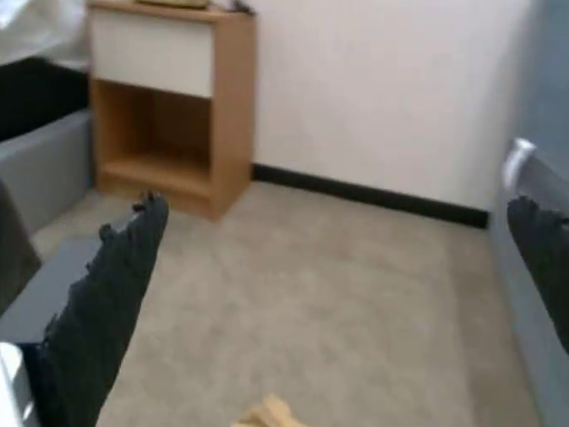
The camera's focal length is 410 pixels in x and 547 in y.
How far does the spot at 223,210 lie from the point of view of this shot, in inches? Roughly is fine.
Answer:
approx. 50 inches
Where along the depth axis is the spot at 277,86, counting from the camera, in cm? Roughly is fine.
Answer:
approx. 142 centimeters
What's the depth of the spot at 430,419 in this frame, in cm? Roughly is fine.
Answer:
approx. 71 centimeters
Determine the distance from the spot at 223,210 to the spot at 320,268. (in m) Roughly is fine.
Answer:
approx. 0.36 meters
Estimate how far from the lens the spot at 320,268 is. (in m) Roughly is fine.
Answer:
approx. 1.07 meters
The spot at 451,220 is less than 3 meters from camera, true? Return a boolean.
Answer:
true
